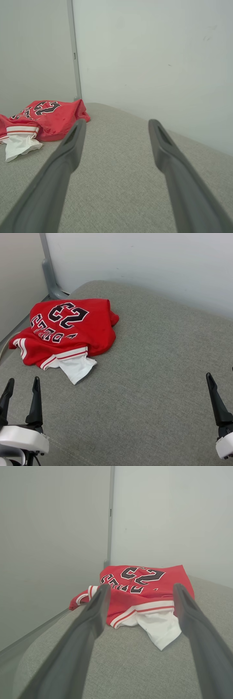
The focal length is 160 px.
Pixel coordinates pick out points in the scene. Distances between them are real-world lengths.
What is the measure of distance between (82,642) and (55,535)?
64.5 cm

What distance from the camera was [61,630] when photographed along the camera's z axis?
0.349 m

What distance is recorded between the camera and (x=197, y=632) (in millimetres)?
65

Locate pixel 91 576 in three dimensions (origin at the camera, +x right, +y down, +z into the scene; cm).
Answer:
(-13.2, -3.5, 89.5)

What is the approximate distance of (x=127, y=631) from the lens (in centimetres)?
30.6

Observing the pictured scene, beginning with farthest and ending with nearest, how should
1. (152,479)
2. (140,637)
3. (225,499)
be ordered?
1. (152,479)
2. (225,499)
3. (140,637)

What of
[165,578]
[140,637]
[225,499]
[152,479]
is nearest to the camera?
[140,637]

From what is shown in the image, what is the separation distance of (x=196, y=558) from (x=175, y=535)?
0.144 metres

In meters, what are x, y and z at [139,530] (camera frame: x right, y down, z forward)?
(0.115, -0.268, 0.801)

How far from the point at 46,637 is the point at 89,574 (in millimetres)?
555

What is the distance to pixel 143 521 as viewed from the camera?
77.1 cm

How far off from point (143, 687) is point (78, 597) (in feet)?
0.814

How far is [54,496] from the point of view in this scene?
1.936ft

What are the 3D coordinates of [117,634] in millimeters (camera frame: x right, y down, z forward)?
(3, 96, 302)

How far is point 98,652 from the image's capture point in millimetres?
279

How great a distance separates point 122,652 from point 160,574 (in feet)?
0.689

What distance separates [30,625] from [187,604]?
0.725 metres

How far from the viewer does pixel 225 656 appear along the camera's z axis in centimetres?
5.2

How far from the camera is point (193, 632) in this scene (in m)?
0.068

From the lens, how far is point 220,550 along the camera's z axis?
595 millimetres

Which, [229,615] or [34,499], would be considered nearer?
[229,615]

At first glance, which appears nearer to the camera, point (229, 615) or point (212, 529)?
point (229, 615)

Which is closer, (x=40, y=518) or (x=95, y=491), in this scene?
(x=40, y=518)
